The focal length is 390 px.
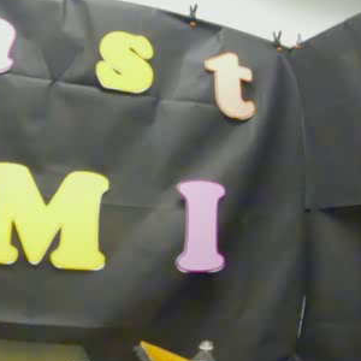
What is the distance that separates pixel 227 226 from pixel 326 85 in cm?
70.2

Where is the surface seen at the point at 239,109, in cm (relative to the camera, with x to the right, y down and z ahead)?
(22.0, -28.0, 135.4)

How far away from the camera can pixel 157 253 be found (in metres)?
1.07

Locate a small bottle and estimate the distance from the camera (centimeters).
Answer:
(206, 354), 78.2 centimeters

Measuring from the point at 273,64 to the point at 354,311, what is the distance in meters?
1.04

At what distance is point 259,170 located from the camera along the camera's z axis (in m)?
1.31

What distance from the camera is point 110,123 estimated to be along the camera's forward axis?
114.3 centimetres

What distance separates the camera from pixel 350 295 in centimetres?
108.5

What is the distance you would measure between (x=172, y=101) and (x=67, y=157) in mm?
417

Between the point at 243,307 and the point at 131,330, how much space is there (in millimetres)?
378

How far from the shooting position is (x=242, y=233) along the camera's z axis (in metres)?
1.23

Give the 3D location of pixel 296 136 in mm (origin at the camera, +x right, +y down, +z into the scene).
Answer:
(440, -184, 1414)

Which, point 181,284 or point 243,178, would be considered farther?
point 243,178

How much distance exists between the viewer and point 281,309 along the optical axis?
1.20 meters

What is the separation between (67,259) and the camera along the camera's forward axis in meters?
0.96

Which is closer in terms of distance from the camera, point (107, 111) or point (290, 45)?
point (107, 111)

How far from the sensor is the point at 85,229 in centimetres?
101.1

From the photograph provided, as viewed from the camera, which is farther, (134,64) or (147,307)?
(134,64)
